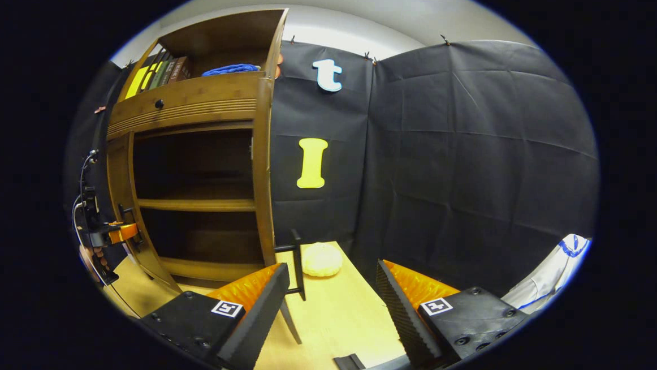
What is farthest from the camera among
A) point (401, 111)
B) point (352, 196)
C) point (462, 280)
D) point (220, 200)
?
point (352, 196)

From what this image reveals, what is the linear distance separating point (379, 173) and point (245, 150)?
2.618 feet

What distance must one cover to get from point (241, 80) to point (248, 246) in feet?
2.332

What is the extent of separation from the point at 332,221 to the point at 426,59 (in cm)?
136.2

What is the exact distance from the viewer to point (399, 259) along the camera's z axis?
3.210ft

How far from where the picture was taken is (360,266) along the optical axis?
1326 mm

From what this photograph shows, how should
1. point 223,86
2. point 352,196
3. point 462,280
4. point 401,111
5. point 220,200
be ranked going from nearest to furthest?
point 223,86, point 220,200, point 462,280, point 401,111, point 352,196

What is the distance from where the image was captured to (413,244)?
2.943 feet

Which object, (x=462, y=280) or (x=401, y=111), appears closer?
(x=462, y=280)

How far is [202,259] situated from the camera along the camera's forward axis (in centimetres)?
53.8

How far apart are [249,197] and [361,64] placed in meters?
1.304

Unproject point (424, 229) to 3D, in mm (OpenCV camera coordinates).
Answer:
(505, 268, 837)

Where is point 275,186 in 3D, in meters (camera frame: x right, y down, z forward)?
(-0.316, 0.010, 1.049)

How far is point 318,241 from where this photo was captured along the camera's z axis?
127.7 centimetres

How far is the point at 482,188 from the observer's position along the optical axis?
1.828 feet

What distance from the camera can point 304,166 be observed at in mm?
1087

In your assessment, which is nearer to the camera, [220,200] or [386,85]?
[220,200]

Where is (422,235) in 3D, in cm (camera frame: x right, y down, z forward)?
(50.2, 30.5, 84.2)

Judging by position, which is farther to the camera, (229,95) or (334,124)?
(334,124)

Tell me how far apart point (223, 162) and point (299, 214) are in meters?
0.630

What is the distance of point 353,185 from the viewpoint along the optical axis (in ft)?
4.114

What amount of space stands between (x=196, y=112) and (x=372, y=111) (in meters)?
1.097

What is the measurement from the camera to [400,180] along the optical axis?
0.973m
